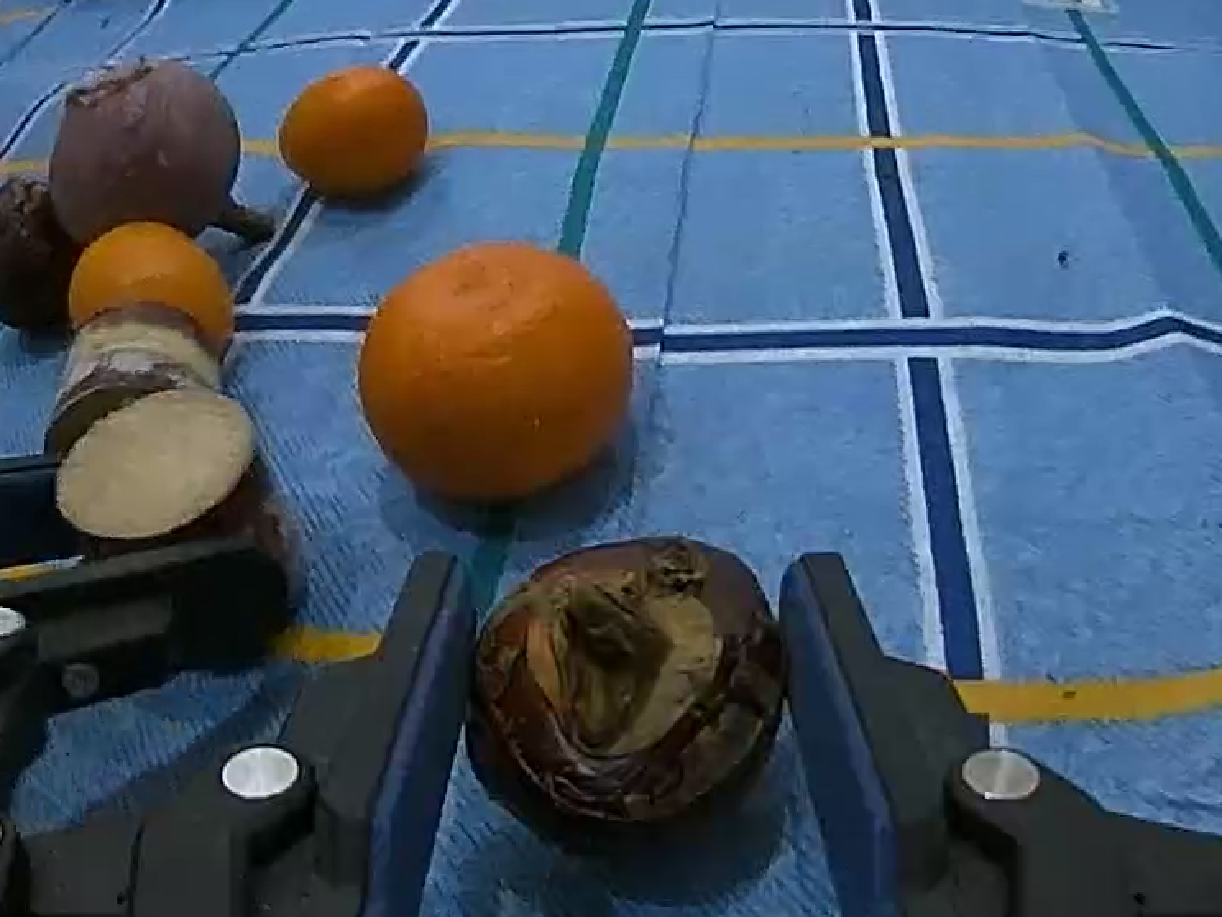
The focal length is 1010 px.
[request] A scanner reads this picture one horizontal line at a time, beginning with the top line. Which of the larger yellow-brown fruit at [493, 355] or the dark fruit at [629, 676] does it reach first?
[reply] the larger yellow-brown fruit
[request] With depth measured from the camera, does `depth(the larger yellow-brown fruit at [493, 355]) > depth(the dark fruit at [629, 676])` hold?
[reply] yes
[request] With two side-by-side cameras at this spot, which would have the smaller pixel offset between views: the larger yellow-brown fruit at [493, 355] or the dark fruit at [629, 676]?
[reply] the larger yellow-brown fruit
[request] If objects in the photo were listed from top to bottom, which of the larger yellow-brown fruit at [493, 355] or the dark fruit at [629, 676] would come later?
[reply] the dark fruit
